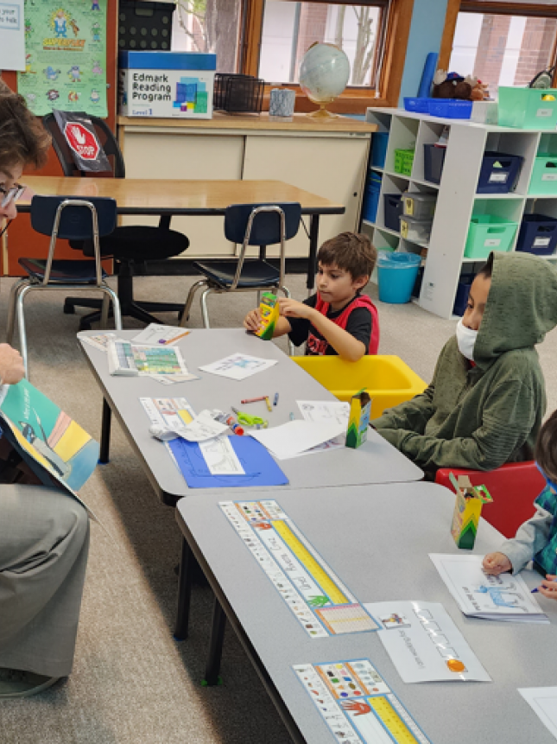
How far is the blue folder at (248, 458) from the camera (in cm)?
176.9
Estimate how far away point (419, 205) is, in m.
4.793
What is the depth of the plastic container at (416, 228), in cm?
483.2
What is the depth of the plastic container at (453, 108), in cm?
472.7
